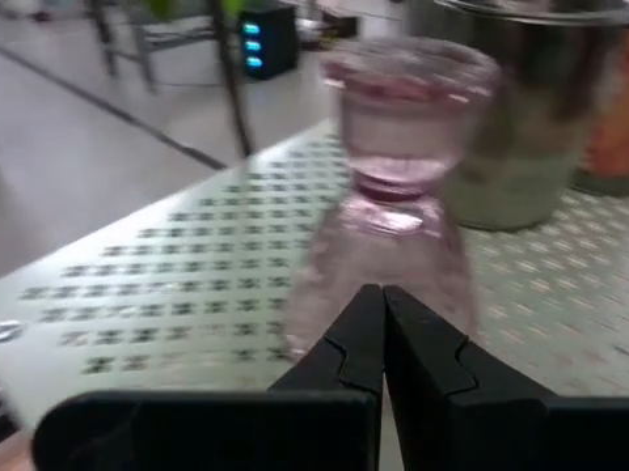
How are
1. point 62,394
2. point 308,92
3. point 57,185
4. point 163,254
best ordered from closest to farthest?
point 62,394 → point 163,254 → point 57,185 → point 308,92

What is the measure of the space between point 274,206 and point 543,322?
12.9 centimetres

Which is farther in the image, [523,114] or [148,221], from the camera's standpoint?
[148,221]

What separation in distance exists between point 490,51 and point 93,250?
0.176 metres

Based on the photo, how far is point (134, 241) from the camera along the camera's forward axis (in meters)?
0.189

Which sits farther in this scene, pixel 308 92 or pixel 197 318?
pixel 308 92

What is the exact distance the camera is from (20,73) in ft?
10.604

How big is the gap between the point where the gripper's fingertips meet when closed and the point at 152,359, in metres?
0.080

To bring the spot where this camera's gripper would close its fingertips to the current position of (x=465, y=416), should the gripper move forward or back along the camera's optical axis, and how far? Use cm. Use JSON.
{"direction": "back", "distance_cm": 5.8}

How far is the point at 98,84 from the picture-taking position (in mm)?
3142

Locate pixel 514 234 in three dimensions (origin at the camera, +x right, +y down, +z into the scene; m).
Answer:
(0.093, 0.000, 0.191)

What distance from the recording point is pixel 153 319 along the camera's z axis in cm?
15.5

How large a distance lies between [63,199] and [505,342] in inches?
86.82

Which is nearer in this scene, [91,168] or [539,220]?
[539,220]

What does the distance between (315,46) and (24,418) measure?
3.939m

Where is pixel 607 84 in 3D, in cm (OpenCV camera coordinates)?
(11.5, -6.0, 15.9)

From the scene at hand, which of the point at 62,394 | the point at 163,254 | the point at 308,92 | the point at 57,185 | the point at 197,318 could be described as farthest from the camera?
the point at 308,92

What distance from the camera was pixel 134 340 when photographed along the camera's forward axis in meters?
0.149

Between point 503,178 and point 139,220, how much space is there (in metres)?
0.163

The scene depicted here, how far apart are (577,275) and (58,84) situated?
369.0 cm

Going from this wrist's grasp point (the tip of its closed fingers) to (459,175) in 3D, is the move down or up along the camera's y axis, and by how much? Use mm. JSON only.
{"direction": "up", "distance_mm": 46}

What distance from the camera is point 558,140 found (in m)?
0.165

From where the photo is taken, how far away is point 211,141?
8.018 ft

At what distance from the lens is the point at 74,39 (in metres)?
3.763

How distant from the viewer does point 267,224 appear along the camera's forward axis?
7.82 inches

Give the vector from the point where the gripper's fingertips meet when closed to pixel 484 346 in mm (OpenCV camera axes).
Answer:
(41, 18, 33)

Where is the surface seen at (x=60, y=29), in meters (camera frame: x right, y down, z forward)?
(-2.294, -1.875, 3.991)
